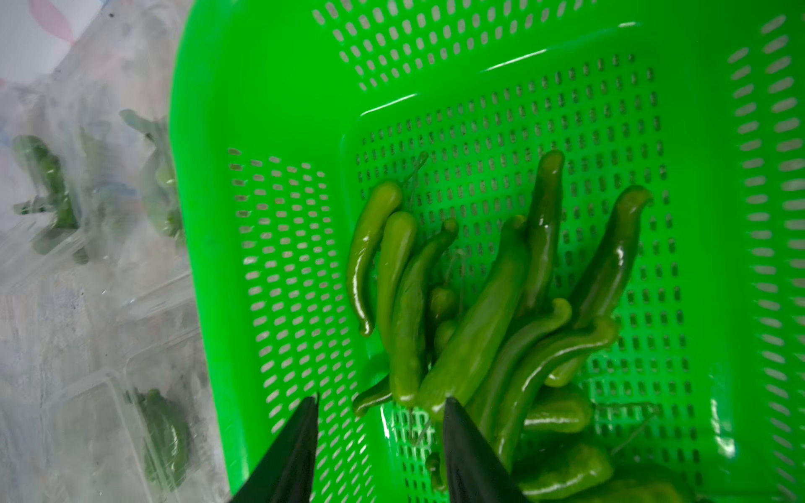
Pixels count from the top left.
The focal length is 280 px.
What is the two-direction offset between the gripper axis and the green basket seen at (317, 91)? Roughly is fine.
2 in to the left, 4 in up.

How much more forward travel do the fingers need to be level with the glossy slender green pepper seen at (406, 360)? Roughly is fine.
2 in.

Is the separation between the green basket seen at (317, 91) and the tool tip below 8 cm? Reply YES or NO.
NO.

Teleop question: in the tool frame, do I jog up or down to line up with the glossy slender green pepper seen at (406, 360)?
Down.

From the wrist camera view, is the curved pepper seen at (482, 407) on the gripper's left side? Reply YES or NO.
NO.

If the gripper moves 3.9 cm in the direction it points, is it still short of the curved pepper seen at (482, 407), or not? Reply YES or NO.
NO.

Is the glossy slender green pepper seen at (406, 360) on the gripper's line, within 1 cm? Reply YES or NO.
NO.

